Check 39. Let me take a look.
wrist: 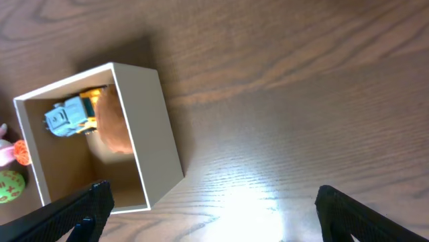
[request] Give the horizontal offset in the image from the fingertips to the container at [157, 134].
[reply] Left by 84mm.
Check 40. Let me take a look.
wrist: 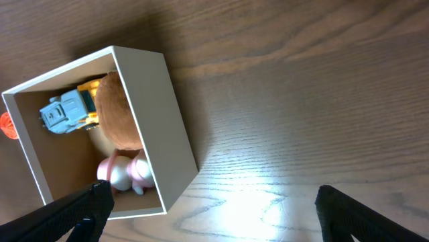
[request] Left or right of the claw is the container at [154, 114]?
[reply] Left.
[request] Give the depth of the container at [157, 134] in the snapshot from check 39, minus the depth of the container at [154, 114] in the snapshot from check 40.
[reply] 62mm.
